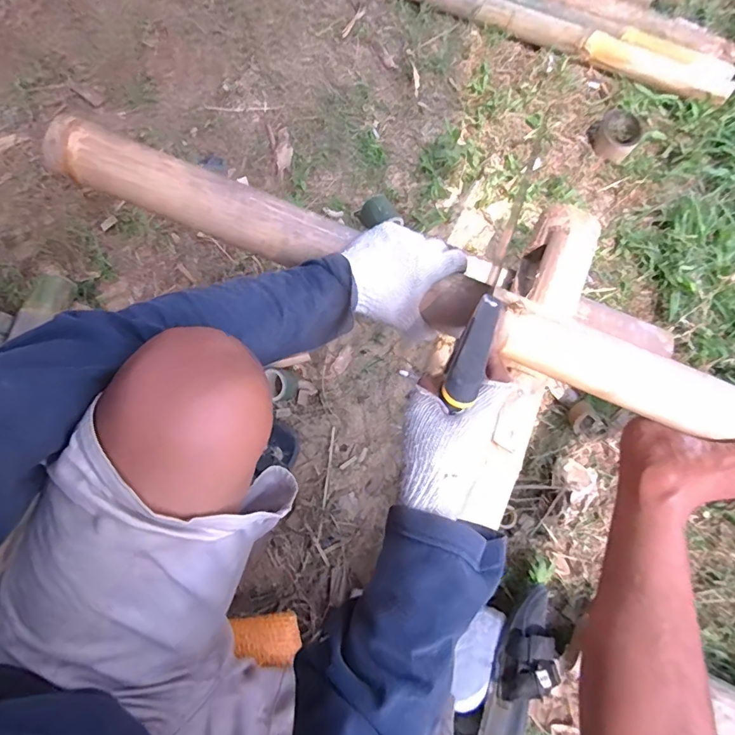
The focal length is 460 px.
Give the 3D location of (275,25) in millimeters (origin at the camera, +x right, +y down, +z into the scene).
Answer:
(-200, -740, 998)

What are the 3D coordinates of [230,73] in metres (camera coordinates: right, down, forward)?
(-0.283, -0.606, 0.949)

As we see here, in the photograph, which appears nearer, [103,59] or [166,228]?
[166,228]

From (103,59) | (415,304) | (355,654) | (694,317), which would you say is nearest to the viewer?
(355,654)

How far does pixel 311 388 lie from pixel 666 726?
22.75 inches

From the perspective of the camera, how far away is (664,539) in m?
0.482

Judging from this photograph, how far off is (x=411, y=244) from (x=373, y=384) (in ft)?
0.968

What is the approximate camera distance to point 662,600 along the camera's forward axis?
44.7cm

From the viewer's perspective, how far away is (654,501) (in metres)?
0.508

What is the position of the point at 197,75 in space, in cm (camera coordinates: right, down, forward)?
(-35.2, -60.6, 95.6)

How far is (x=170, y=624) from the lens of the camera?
386 mm

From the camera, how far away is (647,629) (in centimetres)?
42.6

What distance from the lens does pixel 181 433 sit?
276 millimetres

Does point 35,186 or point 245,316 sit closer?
point 245,316

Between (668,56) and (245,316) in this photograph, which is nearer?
(245,316)

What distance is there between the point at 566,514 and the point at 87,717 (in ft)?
1.992

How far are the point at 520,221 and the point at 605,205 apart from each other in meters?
0.177

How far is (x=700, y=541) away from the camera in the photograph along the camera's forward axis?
687mm

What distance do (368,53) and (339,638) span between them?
41.72 inches

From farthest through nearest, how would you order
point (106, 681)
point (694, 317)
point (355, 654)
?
point (694, 317), point (106, 681), point (355, 654)

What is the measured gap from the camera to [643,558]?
1.540 ft

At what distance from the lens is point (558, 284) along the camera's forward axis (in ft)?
2.018

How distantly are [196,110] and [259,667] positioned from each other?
38.18 inches
